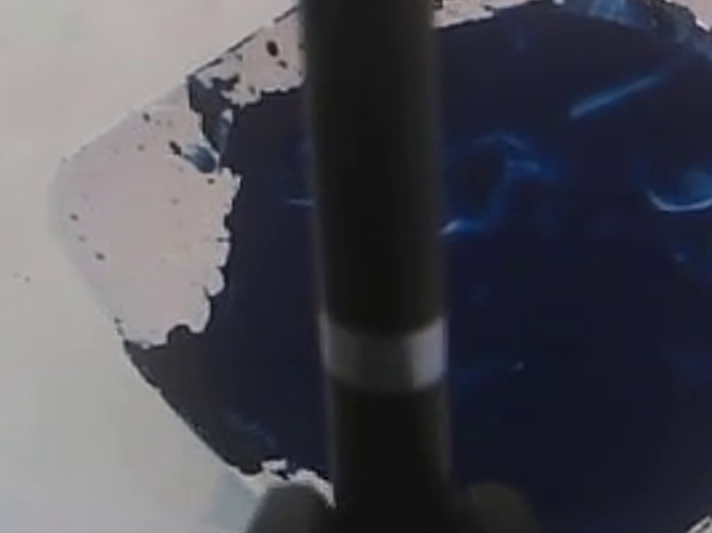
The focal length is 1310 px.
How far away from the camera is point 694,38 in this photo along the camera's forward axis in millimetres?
466

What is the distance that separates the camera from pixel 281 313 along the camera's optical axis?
406mm

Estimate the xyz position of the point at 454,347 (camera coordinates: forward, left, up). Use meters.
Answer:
(0.398, -0.030, -0.025)

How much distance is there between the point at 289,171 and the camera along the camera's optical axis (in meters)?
0.446

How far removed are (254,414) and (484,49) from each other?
0.174 meters

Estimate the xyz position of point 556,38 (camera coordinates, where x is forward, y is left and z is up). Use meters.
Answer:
(0.476, -0.073, 0.083)

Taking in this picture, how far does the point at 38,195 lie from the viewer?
17.99 inches

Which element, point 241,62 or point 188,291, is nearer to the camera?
point 188,291

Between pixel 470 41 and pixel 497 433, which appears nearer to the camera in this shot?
pixel 497 433

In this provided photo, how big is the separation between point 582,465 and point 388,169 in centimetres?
28.8

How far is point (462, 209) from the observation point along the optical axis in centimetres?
43.2

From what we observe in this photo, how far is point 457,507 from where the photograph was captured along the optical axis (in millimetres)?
110

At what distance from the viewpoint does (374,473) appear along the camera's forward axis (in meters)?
0.103

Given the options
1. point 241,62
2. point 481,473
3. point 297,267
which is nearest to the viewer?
point 481,473

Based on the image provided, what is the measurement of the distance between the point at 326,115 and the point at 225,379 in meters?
0.300

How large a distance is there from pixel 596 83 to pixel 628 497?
0.162 metres

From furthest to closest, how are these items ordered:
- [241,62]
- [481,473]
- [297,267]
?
1. [241,62]
2. [297,267]
3. [481,473]

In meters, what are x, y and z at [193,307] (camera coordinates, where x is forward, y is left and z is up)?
(0.408, 0.050, -0.013)

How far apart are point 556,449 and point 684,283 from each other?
7.1 centimetres

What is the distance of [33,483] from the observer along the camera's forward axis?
1.265 ft

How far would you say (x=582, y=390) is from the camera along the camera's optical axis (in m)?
0.385

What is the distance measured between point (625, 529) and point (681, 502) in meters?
0.018

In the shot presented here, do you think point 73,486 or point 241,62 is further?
point 241,62
